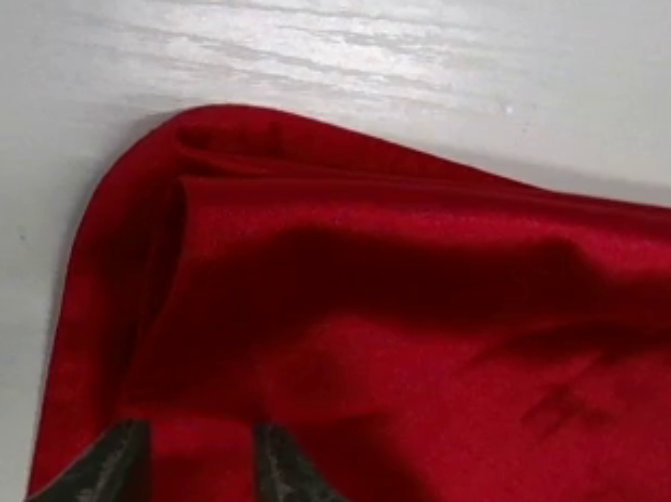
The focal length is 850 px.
Pixel <630, 87> sits 24 cm from the camera.
Going straight from pixel <252, 72> to pixel <646, 453> covers 18 cm.
For pixel <468, 74> versus pixel <76, 130>, the deeper object is pixel <468, 74>.
The additional distance from the camera to pixel <646, 453>, beyond pixel <252, 72>, is 8 cm.
Pixel <358, 53> is at a depth of 20 cm.
From the viewpoint of this photo, pixel <250, 31> is 19 cm away.
